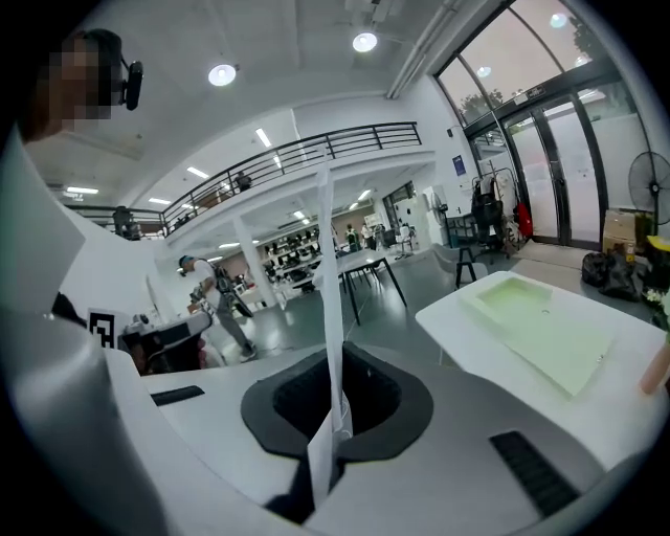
Could you check which is nearer to the camera, point (237, 265) or point (415, 138)? Tell me briefly.
Of the two, point (237, 265) and point (415, 138), the one nearest the camera is point (415, 138).

Could you check which is nearer to the camera, point (363, 297) or point (258, 162)? Tell me briefly.
Of the two, point (363, 297) and point (258, 162), the one nearest the camera is point (363, 297).

Could you check which is nearer to the camera, point (268, 272) or point (439, 332)? Tell me briefly.
Of the two, point (268, 272) and point (439, 332), the one nearest the camera is point (439, 332).

Say the depth of point (431, 239). Report lengths in feet. A rough figure will do. Tell me briefly.
The distance from the camera to point (431, 239) is 14 ft.

How far is point (415, 138) from point (363, 297) (feet)? A rough figure will do. Tell me briefly.
distance from point (415, 138) to point (363, 297) is roughly 15 ft

Tell me the distance between point (431, 239) and point (258, 162). Report lengths in feet. A rough figure will do. Tell me briefly.
Straight-line distance, point (431, 239) to point (258, 162): 17 ft.

Checking: how far is point (268, 272) from point (237, 265) (feet)? A rough figure will do. Tell me briefly.
The actual distance between point (268, 272) and point (237, 265) is close to 8 ft.

